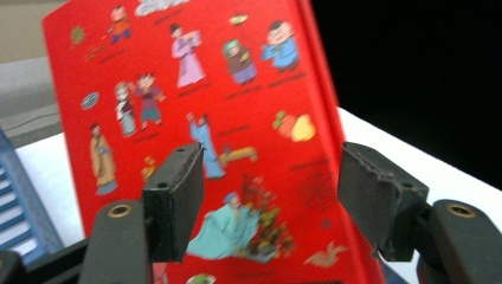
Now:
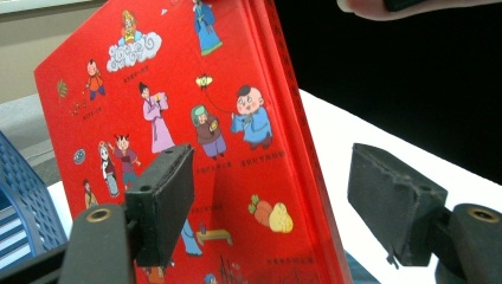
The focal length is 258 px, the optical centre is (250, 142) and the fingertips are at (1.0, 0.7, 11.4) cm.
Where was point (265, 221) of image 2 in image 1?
[288, 134]
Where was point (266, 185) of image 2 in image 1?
[291, 102]
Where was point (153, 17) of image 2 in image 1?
out of view
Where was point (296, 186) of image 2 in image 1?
[318, 100]
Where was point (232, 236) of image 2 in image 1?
[256, 151]
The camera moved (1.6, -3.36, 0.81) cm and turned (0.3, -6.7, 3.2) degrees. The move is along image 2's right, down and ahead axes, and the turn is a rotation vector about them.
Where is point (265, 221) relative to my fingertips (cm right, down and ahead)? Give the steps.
Match in image 1: (288, 134)
Lens distortion: small
With the camera's turn undone = (288, 134) rotated by (-0.3, 6.7, -3.2) degrees = (319, 132)
Shift in y = 132 - 221 = -89 px
Pixels from centre = 132 - 142 = -10 px
Depth = (focal length × move down - pixels from centre × move ahead) / shift = (258 × (-3.36) - (-10) × 0.81) / (-89) = (-866.88 - (-8.1)) / (-89) = -858.78 / (-89) = 9.6 cm
Right of the camera = (x - centre x) × depth / focal length = (265 - 250) × 9.6 / 258 = 0.6 cm
Down from the camera = (y - centre y) × depth / focal length = (221 - 142) × 9.6 / 258 = 2.9 cm
From the fingertips = (right, down, depth) - fingertips = (0.6, 2.9, 9.6) - (1.0, 0.7, 11.4) = (-0.4, 2.2, -1.8) cm
Between the fingers? maybe
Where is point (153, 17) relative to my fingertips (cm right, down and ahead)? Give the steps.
Match in image 1: out of view, so can't triangulate
Estimated depth ≈ 10.3 cm
Right of the camera = (x - centre x) × depth / focal length = (153 - 250) × 10.3 / 258 = -3.9 cm
Down from the camera = (y - centre y) × depth / focal length = (17 - 142) × 10.3 / 258 = -5.0 cm
From the fingertips = (right, down, depth) - fingertips = (-3.9, -5.0, 10.3) - (1.0, 0.7, 11.4) = (-4.9, -5.7, -1.1) cm
Between the fingers? no
